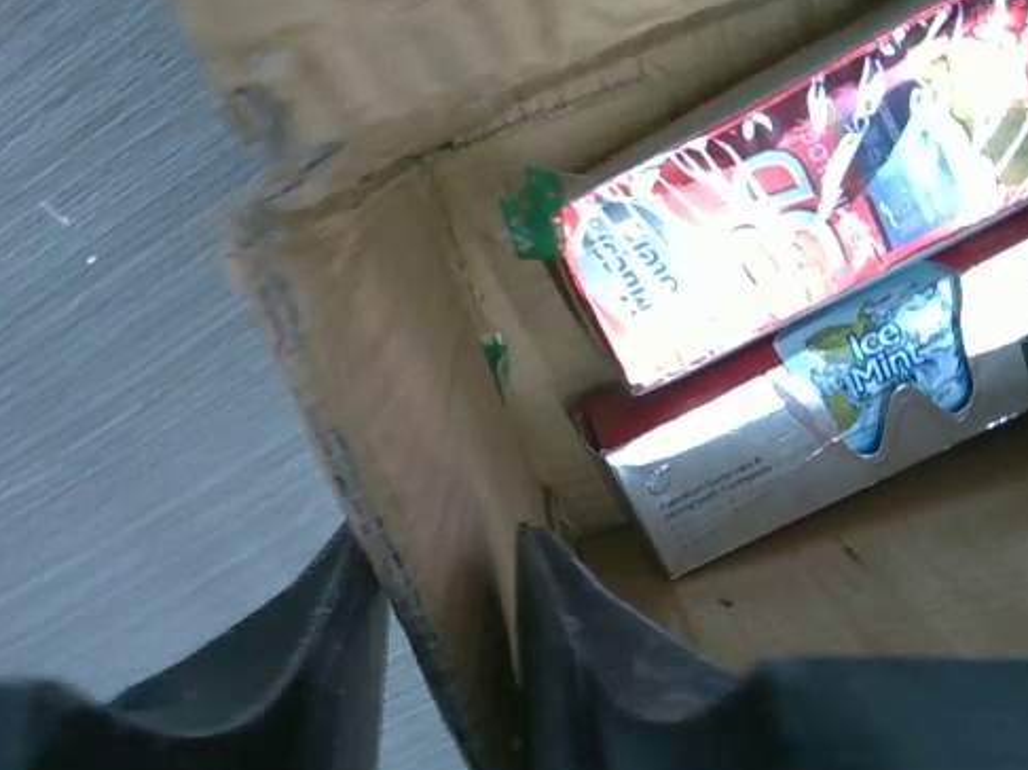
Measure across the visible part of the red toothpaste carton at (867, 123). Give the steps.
Actual size ≈ 5.6 cm
Edges: (831, 53), (933, 250)
Size in the image = √((933 − 831)² + (250 − 53)²) = 222 px
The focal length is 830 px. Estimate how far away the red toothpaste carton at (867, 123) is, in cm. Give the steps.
Depth = focal length × actual size / size in the image = 830 × 5.6 / 222 = 20.9 cm
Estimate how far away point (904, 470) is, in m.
0.240
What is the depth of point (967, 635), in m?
0.192
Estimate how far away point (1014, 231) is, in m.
0.212
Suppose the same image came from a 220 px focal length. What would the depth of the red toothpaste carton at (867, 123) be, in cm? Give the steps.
Depth = focal length × actual size / size in the image = 220 × 5.6 / 222 = 5.5 cm
